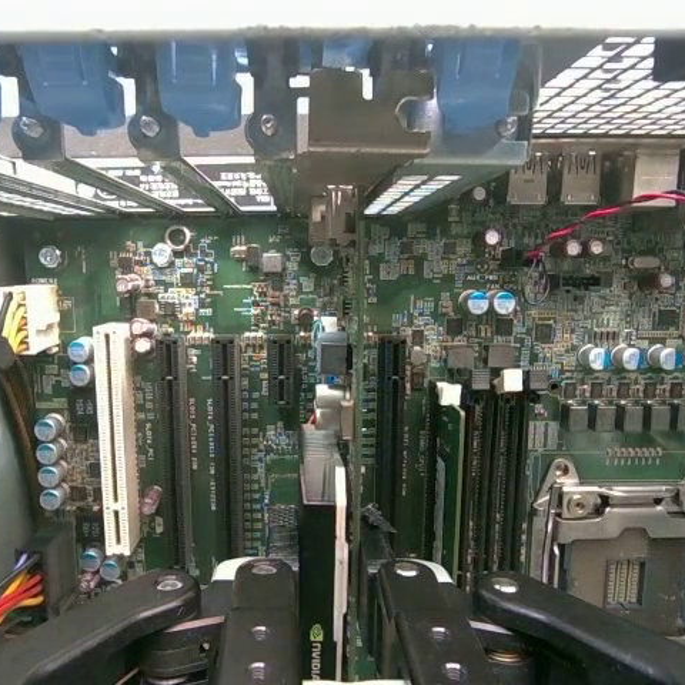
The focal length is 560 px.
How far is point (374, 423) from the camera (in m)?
0.214
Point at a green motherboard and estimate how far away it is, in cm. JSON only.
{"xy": [273, 371], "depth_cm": 21.0}
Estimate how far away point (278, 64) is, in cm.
9.2
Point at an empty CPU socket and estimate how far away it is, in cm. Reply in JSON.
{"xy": [621, 548], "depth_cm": 21.9}
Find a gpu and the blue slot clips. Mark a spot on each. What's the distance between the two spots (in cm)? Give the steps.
Gpu: at (327, 572), depth ~ 13.1 cm
Blue slot clips: at (193, 79), depth ~ 8.3 cm
Offset in the image plane ~ 9.5 cm
Depth offset = 13.1 - 8.3 = 4.8 cm
Total distance = sqrt(offset in the image plane**2 + depth offset**2) = sqrt(9.5**2 + 4.8**2) = 10.6 cm
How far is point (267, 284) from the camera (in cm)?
20.9
